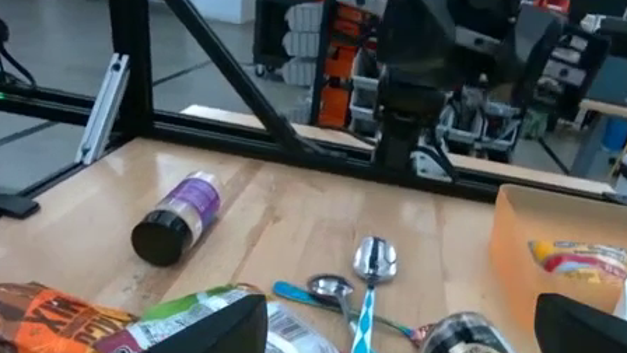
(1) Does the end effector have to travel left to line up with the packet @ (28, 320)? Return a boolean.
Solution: True
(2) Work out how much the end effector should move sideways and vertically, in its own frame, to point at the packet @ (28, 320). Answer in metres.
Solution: left by 0.216 and down by 0.094
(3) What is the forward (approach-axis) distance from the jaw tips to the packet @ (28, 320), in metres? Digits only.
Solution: 0.148
